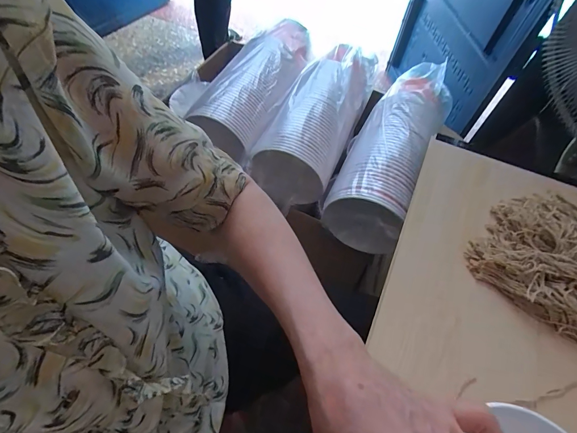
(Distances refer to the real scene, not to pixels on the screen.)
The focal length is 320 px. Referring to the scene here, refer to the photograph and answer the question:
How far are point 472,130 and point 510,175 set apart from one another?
82.8cm

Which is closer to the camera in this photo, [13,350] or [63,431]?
[13,350]

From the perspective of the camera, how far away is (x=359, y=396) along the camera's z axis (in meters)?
0.19

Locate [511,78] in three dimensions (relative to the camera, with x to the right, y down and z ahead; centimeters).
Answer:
(75.0, -46.5, 107.2)

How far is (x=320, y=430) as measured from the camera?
19.5 cm

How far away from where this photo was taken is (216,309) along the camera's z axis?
453 millimetres

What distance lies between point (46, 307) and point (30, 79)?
0.13 metres

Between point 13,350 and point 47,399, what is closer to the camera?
point 13,350

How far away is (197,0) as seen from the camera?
4.330 feet

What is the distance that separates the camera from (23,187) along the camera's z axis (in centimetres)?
16.3

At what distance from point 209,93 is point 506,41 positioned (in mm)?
1036

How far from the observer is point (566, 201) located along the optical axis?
0.52 meters

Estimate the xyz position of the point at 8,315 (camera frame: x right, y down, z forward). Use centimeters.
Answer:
(-15.7, 5.5, 17.8)

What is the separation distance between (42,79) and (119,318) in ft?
0.49

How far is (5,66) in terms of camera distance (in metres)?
0.15

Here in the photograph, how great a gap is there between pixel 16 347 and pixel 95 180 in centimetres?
10.8

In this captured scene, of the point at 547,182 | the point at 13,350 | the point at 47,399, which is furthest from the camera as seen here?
the point at 547,182

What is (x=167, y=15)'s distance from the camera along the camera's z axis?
1.96 metres

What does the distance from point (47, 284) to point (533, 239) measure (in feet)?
1.84

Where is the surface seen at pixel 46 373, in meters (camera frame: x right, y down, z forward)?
(-0.153, 0.099, 0.202)

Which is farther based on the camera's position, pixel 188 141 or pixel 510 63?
pixel 510 63

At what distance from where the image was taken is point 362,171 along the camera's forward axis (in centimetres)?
59.8

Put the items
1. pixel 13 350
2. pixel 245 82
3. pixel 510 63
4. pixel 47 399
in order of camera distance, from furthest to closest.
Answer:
pixel 510 63 → pixel 245 82 → pixel 47 399 → pixel 13 350
